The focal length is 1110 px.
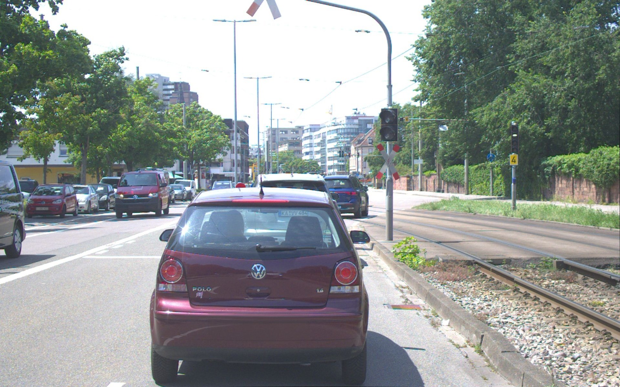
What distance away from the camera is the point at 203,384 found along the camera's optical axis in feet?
26.6

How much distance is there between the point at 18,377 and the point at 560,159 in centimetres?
5496

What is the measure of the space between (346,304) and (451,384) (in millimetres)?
1572

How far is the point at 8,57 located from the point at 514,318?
4024cm

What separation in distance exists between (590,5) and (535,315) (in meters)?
51.6

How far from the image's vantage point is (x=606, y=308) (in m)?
13.5

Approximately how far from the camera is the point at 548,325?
11704 millimetres

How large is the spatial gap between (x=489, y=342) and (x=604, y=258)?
384 inches

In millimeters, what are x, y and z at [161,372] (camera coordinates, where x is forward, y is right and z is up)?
(7756, -1025, -1279)

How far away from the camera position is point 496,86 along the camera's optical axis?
68.3 metres

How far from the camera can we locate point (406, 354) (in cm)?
998

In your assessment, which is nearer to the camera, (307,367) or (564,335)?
(307,367)

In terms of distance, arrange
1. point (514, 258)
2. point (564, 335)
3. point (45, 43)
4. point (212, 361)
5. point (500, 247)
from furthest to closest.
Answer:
point (45, 43), point (500, 247), point (514, 258), point (564, 335), point (212, 361)

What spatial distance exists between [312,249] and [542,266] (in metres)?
11.7

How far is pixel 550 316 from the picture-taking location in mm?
12478

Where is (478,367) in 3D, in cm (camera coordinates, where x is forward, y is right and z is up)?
(953, 147, -153)

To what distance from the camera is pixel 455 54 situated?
69.7m

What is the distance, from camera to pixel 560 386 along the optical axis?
7.65m

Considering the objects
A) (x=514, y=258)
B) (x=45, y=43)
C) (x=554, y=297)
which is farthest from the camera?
(x=45, y=43)

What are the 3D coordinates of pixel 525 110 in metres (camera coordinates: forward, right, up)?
(63.74, 12.53, 4.56)

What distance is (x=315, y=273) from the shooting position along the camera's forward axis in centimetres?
763

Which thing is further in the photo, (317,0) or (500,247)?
(317,0)

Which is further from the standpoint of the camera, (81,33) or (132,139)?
(132,139)
